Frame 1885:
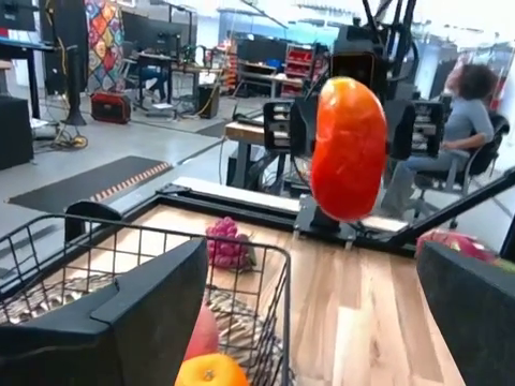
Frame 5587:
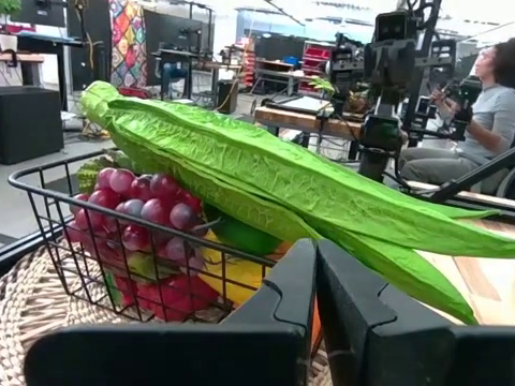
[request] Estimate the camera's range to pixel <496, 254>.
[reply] 16.6 cm
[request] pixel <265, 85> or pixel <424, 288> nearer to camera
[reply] pixel <424, 288>
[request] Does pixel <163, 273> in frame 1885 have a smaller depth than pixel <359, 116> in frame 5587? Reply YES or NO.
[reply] YES
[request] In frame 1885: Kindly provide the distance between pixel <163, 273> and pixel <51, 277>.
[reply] 50.3 cm
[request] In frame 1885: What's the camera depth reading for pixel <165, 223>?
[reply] 69.2 cm
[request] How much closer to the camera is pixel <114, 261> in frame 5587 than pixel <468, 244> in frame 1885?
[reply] 27.3 cm
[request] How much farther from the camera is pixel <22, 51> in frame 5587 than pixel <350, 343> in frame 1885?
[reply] 287.1 cm
